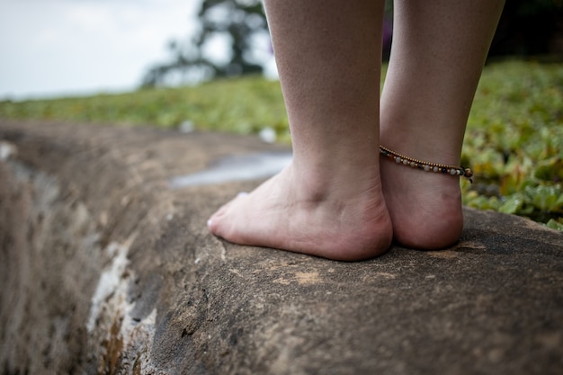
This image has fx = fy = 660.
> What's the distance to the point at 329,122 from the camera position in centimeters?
65.1 centimeters
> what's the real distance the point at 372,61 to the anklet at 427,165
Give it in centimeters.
12.8 centimeters
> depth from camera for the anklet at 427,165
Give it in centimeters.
68.9 centimeters
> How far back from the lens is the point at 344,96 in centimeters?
64.0 centimeters
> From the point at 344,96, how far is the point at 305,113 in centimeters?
4.3 centimeters
